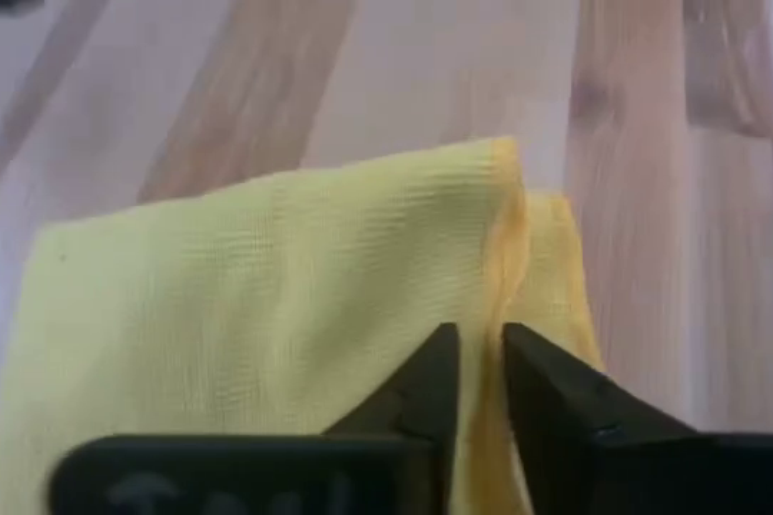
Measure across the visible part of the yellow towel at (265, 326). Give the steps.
Real span ≈ 14.9 cm
Endpoints: (16, 326), (590, 326)
Span in pixels = 590 - 16 = 574 px
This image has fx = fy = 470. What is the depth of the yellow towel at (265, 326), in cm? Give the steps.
Depth = focal length × real span / span in pixels = 470 × 14.9 / 574 = 12.2 cm
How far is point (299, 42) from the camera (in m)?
0.171
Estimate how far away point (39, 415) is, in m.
0.111
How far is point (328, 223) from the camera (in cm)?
11.8
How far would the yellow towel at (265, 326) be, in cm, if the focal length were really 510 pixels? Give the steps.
Depth = focal length × real span / span in pixels = 510 × 14.9 / 574 = 13.2 cm
